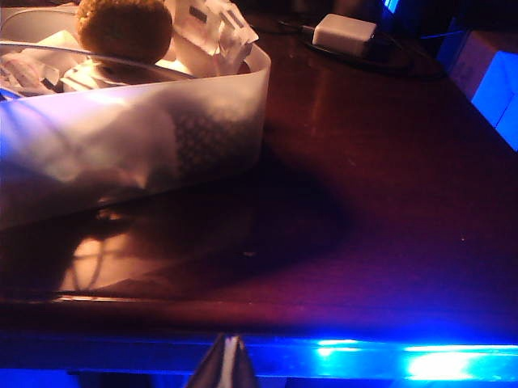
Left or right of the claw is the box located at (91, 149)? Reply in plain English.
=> The box located at (91, 149) is positioned to the gripper's left.
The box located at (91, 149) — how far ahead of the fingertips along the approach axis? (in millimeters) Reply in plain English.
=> The approach-axis offset between the TCP and the box located at (91, 149) is 144 mm.
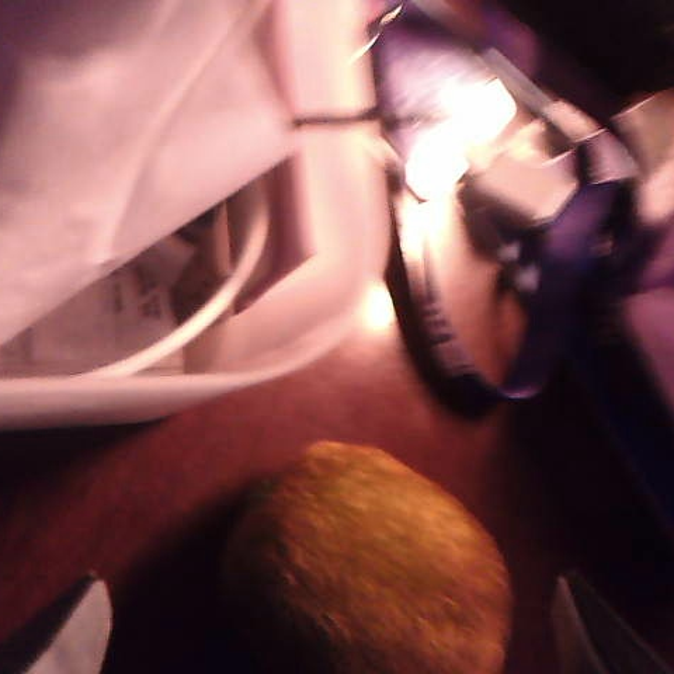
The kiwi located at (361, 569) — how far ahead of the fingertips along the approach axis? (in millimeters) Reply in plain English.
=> The approach-axis offset between the TCP and the kiwi located at (361, 569) is 23 mm.
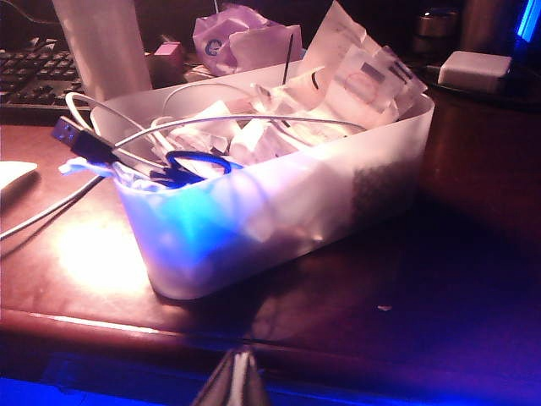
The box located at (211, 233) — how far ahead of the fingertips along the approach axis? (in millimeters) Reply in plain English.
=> The approach-axis offset between the TCP and the box located at (211, 233) is 119 mm.
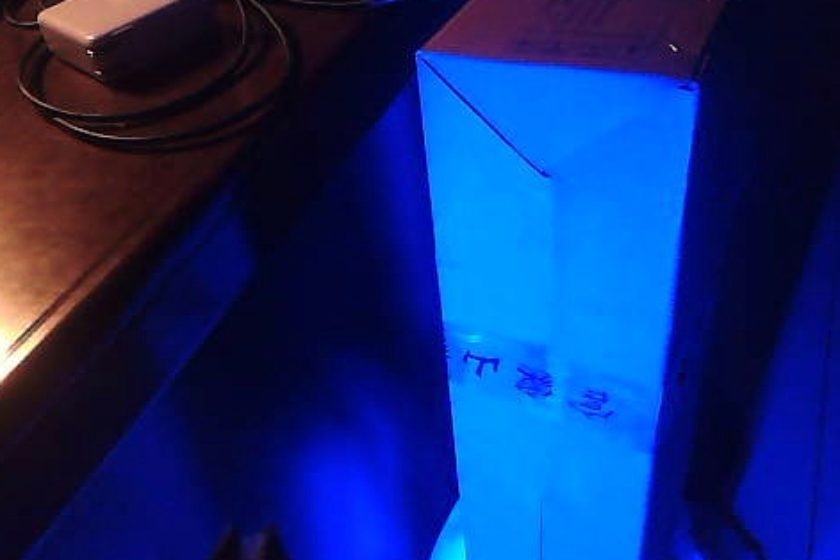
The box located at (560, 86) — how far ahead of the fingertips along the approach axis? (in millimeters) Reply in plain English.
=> The approach-axis offset between the TCP and the box located at (560, 86) is 238 mm.
